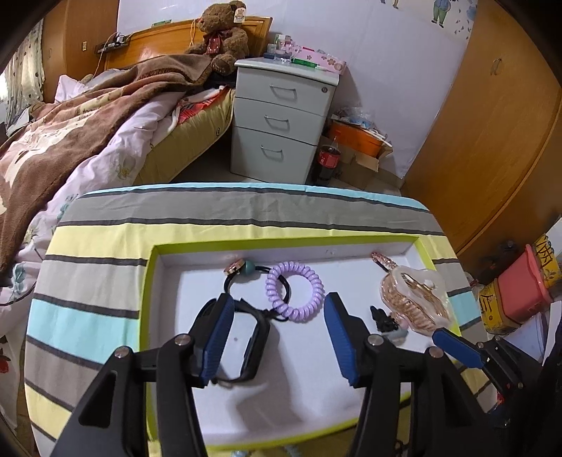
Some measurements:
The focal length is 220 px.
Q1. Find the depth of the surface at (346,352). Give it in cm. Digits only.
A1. 7.7

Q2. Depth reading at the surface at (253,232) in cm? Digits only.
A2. 21.9

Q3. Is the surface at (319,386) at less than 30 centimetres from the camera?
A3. yes

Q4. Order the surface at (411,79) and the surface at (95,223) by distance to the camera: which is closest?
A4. surface at (95,223)

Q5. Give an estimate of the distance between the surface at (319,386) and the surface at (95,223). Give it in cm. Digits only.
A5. 28.7

